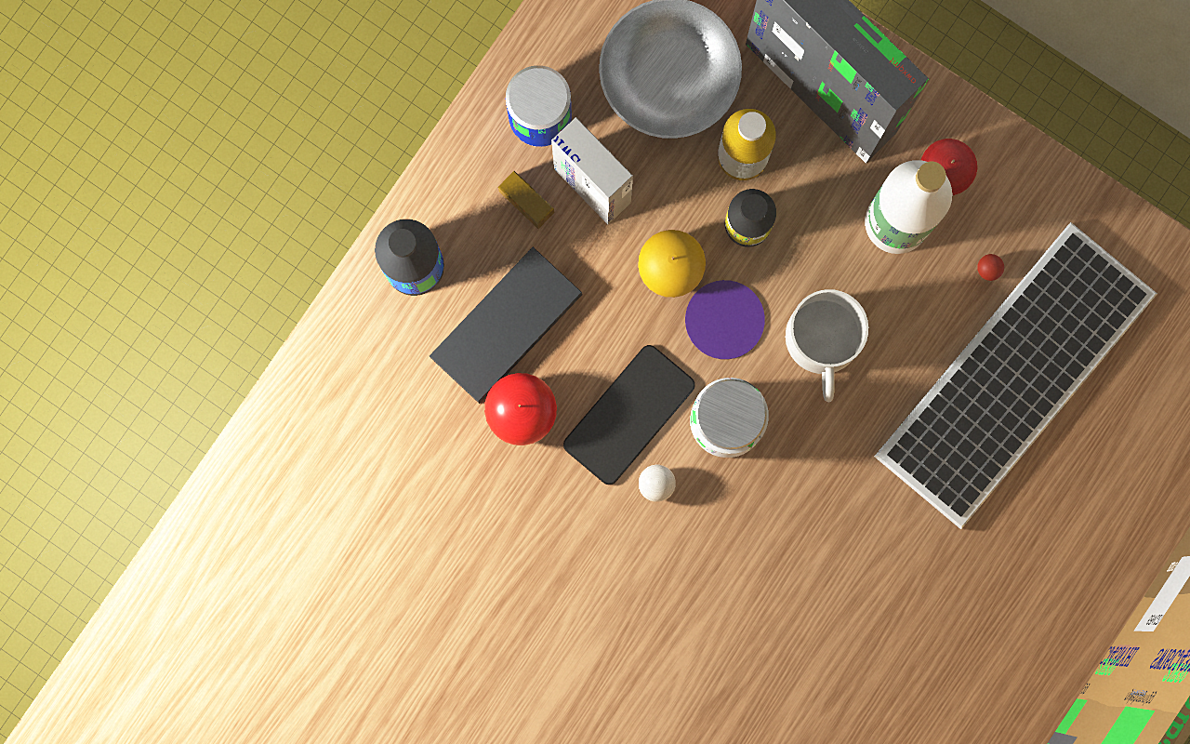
Check whether the distance from the camera to the box at 591,170 is below 120 centimetres. (yes/no) Answer: No
Check whether the distance from the camera to the bowl at 670,68 is below 700 centimetres. (yes/no) Answer: Yes
Check whether the distance from the camera to the mug at 826,335 is below 660 centimetres. (yes/no) Answer: Yes
Check whether the distance from the camera to the ball at 990,267 is below 210 centimetres. (yes/no) Answer: No
Check whether the distance from the camera to the point at 473,334 is below 120 centimetres. (yes/no) Answer: No
Check whether the distance from the camera to the point at 914,499 is below 400 centimetres. (yes/no) Answer: Yes
